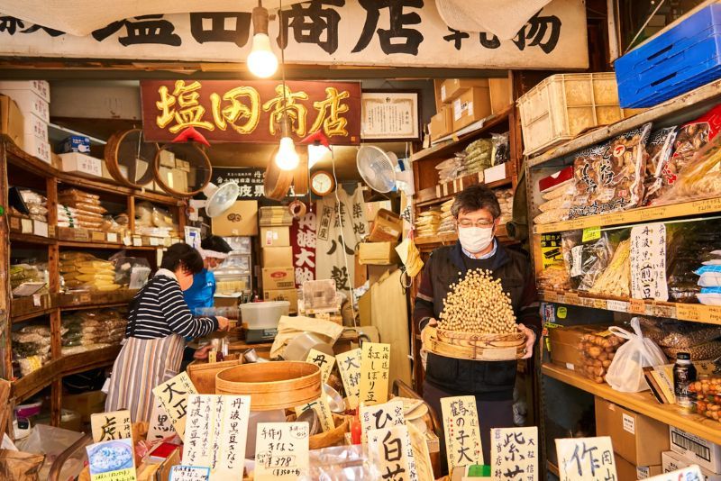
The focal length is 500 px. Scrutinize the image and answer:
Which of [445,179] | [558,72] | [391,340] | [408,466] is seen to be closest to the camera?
[408,466]

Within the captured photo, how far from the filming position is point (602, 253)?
258 cm

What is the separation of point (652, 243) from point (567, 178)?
2.55 ft

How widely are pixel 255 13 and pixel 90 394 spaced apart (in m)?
3.73

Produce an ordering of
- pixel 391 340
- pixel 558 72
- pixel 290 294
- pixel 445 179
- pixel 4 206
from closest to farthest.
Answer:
pixel 4 206, pixel 558 72, pixel 445 179, pixel 391 340, pixel 290 294

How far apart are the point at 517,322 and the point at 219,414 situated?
1739 millimetres

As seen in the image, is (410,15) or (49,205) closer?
(410,15)

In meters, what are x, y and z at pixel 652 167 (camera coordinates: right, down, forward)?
(1.29, -0.32, 2.22)

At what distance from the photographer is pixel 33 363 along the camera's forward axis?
3.48 m

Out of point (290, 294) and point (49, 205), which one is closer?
point (49, 205)

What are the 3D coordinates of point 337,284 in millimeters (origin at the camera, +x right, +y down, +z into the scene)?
(-396, 753, 8656)

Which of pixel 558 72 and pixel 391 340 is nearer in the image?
pixel 558 72

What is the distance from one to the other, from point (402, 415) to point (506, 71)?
2767mm

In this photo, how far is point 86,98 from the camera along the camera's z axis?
4.44 meters

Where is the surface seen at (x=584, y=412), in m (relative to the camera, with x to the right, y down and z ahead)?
(1.36, 1.05, 3.05)

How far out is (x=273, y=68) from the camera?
2.35 m

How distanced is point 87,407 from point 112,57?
3052 mm

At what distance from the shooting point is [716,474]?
1969 millimetres

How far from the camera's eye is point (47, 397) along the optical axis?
4055mm

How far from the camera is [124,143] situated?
15.0ft

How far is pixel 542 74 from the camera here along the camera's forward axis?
11.6ft

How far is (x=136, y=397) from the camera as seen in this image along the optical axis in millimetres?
3518

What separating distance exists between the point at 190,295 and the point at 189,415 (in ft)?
12.8
